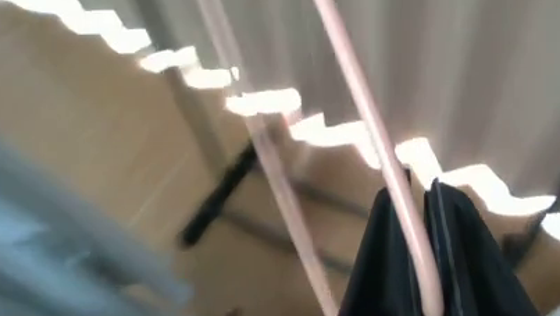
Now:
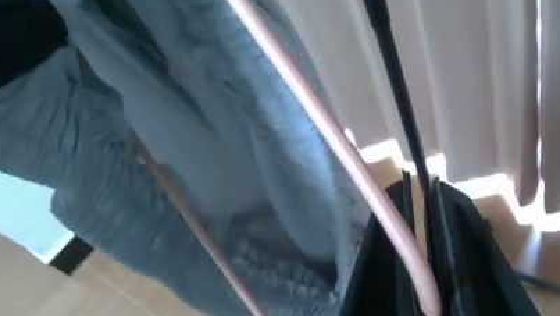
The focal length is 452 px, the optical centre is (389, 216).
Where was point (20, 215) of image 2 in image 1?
out of view
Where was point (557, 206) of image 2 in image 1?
[327, 124]
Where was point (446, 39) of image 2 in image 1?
out of view
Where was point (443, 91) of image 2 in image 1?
out of view
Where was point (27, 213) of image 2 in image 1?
out of view
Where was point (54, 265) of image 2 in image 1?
out of view
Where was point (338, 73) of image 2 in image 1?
out of view
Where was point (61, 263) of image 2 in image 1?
out of view
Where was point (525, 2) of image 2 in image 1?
out of view
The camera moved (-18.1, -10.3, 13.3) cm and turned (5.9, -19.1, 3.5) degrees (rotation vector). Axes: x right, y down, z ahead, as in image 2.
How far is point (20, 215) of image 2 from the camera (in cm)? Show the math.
In image 1: out of view, so can't triangulate
Estimated depth: about 137.0 cm
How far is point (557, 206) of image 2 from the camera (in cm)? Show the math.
In image 1: (327, 124)
Lens distortion: small
Without the rotation = (327, 124) rotated by (-5.9, 19.1, -3.5) degrees = (475, 171)
Parallax in x = 475 - 557 = -82 px
Pixels from centre = 475 - 389 = 86 px
Depth = (focal length * move right - pixels from centre * move ahead) / parallax = (452 * (-18.1) - 86 * 13.3) / (-82) = (-8181.2 - 1143.8) / (-82) = -9325 / (-82) = 113.7 cm
